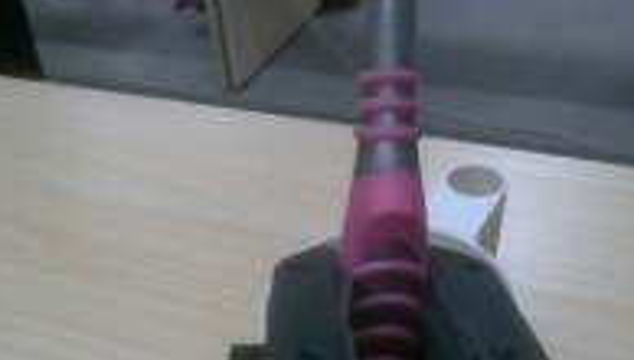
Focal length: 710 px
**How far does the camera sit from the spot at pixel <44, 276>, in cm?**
37.7 centimeters

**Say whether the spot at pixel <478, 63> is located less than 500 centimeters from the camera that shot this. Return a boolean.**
True

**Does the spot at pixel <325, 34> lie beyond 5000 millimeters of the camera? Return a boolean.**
False

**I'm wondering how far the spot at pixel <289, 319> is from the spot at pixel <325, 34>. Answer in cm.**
213.0 centimeters

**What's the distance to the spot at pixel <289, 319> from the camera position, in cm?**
8.3 centimeters

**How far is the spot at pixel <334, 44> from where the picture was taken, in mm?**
2107 millimeters

